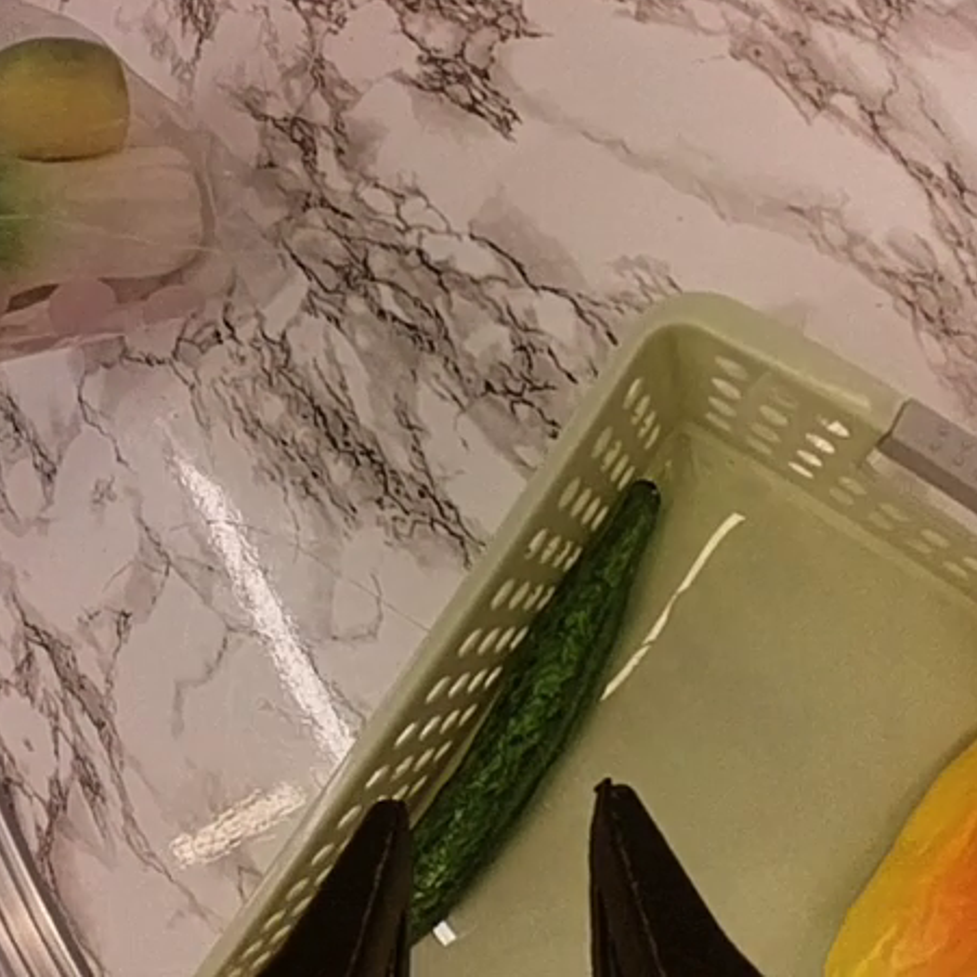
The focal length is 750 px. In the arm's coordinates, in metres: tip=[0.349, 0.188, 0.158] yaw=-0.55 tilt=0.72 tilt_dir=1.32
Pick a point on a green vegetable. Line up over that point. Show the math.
Green vegetable: pixel (551, 685)
Going straight down, the gripper lands at: (600, 707)
Offset right in the image ~ -0.012 m
Offset up in the image ~ 0.009 m
Image right, in the arm's axes = (cos(yaw), sin(yaw)) = (cos(-0.55), sin(-0.55)) = (0.853, -0.523)
Image up, in the arm's axes = (-sin(yaw), cos(yaw)) = (0.523, 0.853)
Move = offset right * image right + offset up * image up = -0.012 * (0.853, -0.523) + 0.009 * (0.523, 0.853) = (-0.006, 0.014) m
New position = tip + move = (0.349, 0.188) + (-0.006, 0.014) = (0.343, 0.202) m
Length of the move = sqrt((-0.006)**2 + 0.014**2) = 0.015 m
Lined up before moving (within 0.02 m)? 0.015 < 0.02, so yes
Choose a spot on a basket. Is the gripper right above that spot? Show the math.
Basket: pixel (863, 588)
Going straight down, the gripper lands at: (600, 707)
Offset right in the image ~ 0.088 m
Offset up in the image ~ 0.033 m
Image right, in the arm's axes = (cos(yaw), sin(yaw)) = (cos(-0.55), sin(-0.55)) = (0.853, -0.523)
Image up, in the arm's axes = (-sin(yaw), cos(yaw)) = (0.523, 0.853)
Move = offset right * image right + offset up * image up = 0.088 * (0.853, -0.523) + 0.033 * (0.523, 0.853) = (0.092, -0.018) m
New position = tip + move = (0.349, 0.188) + (0.092, -0.018) = (0.441, 0.170) m
Length of the move = sqrt(0.092**2 + (-0.018)**2) = 0.094 m
Lined up (within 0.02 m)? 0.094 >= 0.02, so no
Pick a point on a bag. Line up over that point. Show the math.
Bag: pixel (16, 202)
Going straight down, the gripper lands at: (600, 707)
Offset right in the image ~ -0.155 m
Offset up in the image ~ 0.150 m
Image right, in the arm's axes = (cos(yaw), sin(yaw)) = (cos(-0.55), sin(-0.55)) = (0.853, -0.523)
Image up, in the arm's axes = (-sin(yaw), cos(yaw)) = (0.523, 0.853)
Move = offset right * image right + offset up * image up = -0.155 * (0.853, -0.523) + 0.150 * (0.523, 0.853) = (-0.054, 0.209) m
New position = tip + move = (0.349, 0.188) + (-0.054, 0.209) = (0.295, 0.397) m
Length of the move = sqrt((-0.054)**2 + 0.209**2) = 0.216 m
Lined up before moving (within 0.02 m)? 0.216 >= 0.02, so no
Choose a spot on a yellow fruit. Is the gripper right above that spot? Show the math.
Yellow fruit: pixel (50, 98)
Going straight down, the gripper lands at: (600, 707)
Offset right in the image ~ -0.169 m
Offset up in the image ~ 0.205 m
Image right, in the arm's axes = (cos(yaw), sin(yaw)) = (cos(-0.55), sin(-0.55)) = (0.853, -0.523)
Image up, in the arm's axes = (-sin(yaw), cos(yaw)) = (0.523, 0.853)
Move = offset right * image right + offset up * image up = -0.169 * (0.853, -0.523) + 0.205 * (0.523, 0.853) = (-0.037, 0.263) m
New position = tip + move = (0.349, 0.188) + (-0.037, 0.263) = (0.312, 0.451) m
Length of the move = sqrt((-0.037)**2 + 0.263**2) = 0.266 m
Lined up (within 0.02 m)? 0.266 >= 0.02, so no
